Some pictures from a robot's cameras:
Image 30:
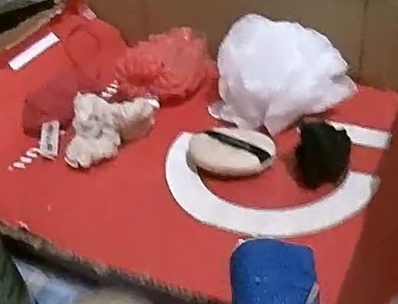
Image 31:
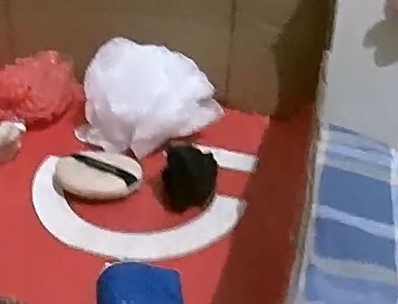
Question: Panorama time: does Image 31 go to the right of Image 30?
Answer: Yes.

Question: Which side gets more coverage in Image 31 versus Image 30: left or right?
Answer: Right.

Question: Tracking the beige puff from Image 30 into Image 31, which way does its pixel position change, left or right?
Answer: Left.

